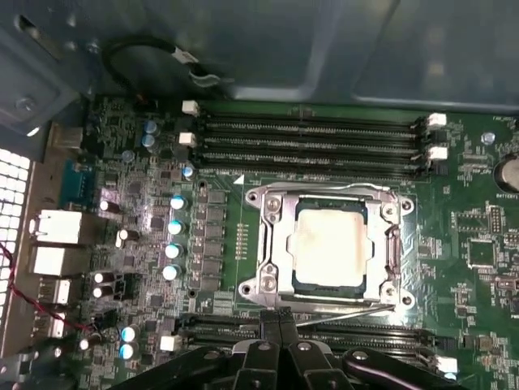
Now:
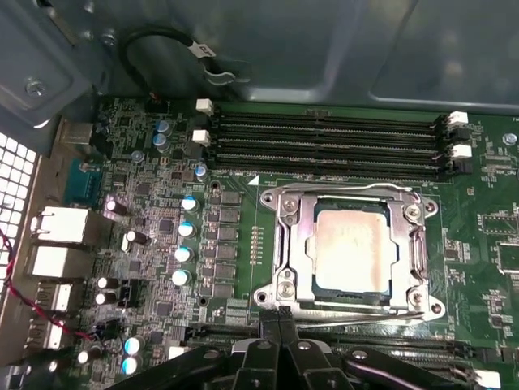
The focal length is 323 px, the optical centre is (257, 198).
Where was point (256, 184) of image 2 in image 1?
[241, 183]
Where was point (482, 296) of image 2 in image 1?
[451, 288]
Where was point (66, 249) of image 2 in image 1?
[63, 249]
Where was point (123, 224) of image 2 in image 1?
[117, 222]
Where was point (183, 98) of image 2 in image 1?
[171, 97]
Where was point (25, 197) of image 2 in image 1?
[22, 202]
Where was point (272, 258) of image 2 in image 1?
[255, 254]
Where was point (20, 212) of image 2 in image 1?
[18, 217]
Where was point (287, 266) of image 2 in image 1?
[269, 262]
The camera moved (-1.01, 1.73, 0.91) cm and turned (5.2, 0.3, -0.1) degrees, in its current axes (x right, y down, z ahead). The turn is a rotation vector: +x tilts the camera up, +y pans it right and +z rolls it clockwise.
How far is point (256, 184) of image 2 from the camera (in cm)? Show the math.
Match in image 1: (241, 183)
Lens distortion: small
Without the rotation = (241, 183) rotated by (-5.2, -0.3, 0.1) degrees = (239, 212)
Parallax in y = 212 − 184 = 28 px
Pixels from centre = 212 − 198 = 14 px
Depth = (focal length × move down − pixels from centre × move ahead) ÷ parallax = (323 × 1.73 − 14 × 0.91) ÷ 28 = (558.79 − 12.74) ÷ 28 = 546.05 ÷ 28 = 19.5 cm
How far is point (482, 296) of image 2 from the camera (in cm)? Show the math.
Match in image 1: (451, 288)
Lens distortion: small
Without the rotation = (451, 288) rotated by (-5.2, -0.3, 0.1) degrees = (454, 321)
Parallax in x = 454 − 482 = -28 px
Pixels from centre = 454 − 257 = 197 px
Depth = (focal length × move right − pixels from centre × move ahead) ÷ parallax = (323 × (-1.01) − 197 × 0.91) ÷ (-28) = (-326.23 − 179.27) ÷ (-28) = -505.5 ÷ (-28) = 18.1 cm
